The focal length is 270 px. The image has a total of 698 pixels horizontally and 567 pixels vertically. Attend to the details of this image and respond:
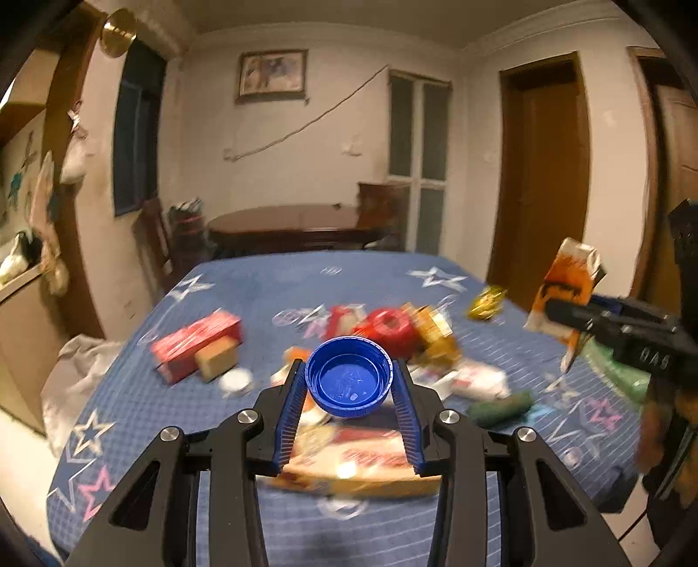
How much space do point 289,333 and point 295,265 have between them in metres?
0.321

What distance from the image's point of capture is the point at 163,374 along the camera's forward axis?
0.284m

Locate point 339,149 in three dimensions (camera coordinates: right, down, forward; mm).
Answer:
(-80, -1268, 2051)

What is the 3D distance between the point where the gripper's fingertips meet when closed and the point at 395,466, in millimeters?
116

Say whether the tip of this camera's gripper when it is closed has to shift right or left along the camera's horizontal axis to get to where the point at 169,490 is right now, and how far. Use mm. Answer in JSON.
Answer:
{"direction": "left", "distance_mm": 45}

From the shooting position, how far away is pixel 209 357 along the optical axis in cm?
30.5

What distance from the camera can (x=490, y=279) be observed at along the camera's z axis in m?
2.128

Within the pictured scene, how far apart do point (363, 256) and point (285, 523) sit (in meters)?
0.720

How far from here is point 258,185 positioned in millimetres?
2071

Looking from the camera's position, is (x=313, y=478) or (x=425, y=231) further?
(x=425, y=231)

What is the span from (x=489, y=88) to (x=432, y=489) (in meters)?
2.695

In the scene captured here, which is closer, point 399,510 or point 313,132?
point 399,510

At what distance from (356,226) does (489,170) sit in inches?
60.97

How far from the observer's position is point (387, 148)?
2107 millimetres

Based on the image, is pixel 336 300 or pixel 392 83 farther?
pixel 392 83

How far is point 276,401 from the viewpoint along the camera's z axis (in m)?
0.089

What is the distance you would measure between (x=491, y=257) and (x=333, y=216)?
1.408m

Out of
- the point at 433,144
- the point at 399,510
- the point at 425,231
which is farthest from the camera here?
the point at 425,231

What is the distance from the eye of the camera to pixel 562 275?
0.595ft

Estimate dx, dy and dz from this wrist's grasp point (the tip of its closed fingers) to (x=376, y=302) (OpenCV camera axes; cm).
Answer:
(5.4, -2.5, 39.7)

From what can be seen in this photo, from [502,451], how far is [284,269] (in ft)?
2.179

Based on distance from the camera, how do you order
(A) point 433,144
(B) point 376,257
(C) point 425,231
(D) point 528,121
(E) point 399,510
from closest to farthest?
(E) point 399,510
(B) point 376,257
(D) point 528,121
(A) point 433,144
(C) point 425,231

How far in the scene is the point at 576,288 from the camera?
16.8 centimetres

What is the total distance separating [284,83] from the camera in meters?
1.682

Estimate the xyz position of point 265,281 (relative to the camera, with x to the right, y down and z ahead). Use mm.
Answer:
(-196, -37, 613)

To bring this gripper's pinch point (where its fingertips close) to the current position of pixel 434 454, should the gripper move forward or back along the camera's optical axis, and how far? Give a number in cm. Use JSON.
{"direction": "back", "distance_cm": 6.8}

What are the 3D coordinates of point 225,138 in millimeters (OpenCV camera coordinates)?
(-1068, -1367, 1840)
